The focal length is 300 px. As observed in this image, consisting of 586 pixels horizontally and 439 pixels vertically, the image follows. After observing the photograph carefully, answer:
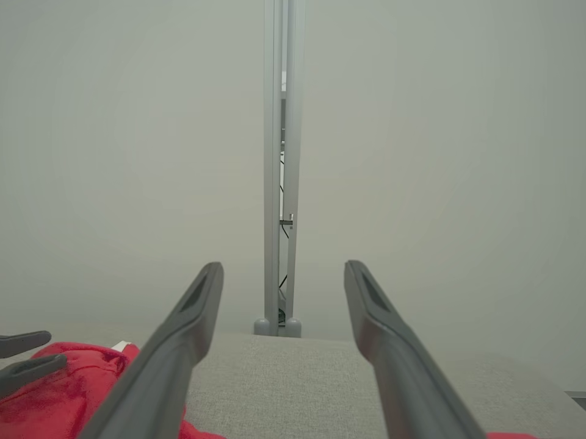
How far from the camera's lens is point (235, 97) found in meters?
0.616

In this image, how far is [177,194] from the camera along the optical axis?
2.135 ft

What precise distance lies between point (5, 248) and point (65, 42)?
0.489 m

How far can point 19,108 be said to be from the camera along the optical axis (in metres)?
0.614

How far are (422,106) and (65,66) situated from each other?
2.346 feet

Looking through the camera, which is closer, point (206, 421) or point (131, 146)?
point (206, 421)

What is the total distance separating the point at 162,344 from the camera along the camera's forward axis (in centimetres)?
6.9

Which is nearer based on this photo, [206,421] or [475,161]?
[206,421]

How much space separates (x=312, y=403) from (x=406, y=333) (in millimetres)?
265

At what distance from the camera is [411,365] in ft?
0.213

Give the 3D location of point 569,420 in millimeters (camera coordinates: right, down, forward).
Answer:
(288, 208, 295)

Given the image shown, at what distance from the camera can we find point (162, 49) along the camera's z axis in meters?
0.598

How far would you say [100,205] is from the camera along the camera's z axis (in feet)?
2.147

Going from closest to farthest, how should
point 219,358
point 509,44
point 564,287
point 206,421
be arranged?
point 206,421, point 219,358, point 509,44, point 564,287

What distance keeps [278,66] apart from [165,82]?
228 mm

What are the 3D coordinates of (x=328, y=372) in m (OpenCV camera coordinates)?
(0.041, 0.181, 0.342)

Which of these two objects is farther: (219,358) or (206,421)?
(219,358)

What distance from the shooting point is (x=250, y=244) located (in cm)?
67.1

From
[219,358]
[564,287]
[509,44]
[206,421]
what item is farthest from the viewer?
[564,287]

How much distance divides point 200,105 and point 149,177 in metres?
0.187

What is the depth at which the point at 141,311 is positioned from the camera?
70.2 centimetres

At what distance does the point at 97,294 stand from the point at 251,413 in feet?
1.995

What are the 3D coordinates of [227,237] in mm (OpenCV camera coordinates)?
(-147, 41, 669)
